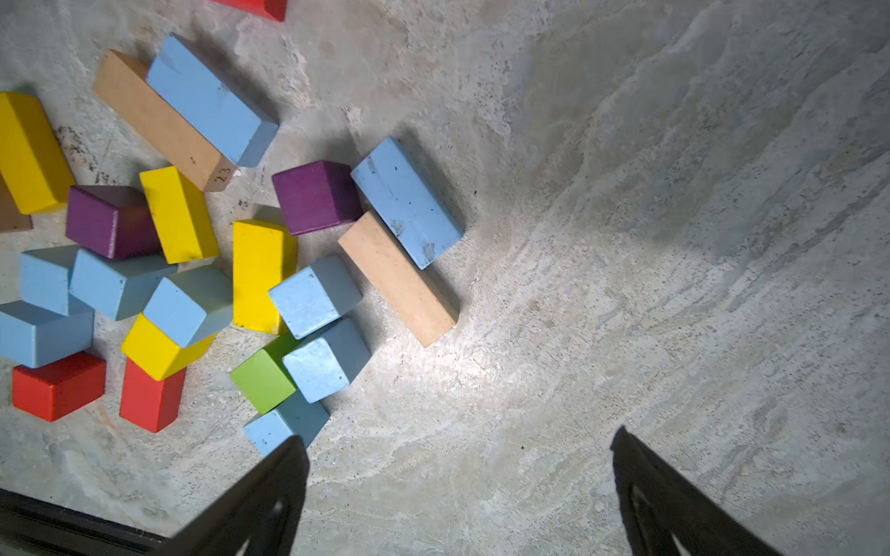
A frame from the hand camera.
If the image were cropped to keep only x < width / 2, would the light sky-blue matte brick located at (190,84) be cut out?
No.
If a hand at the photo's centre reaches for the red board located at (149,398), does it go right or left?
Left.
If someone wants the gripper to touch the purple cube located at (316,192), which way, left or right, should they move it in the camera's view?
Left.
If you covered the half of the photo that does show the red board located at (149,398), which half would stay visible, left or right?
Right.
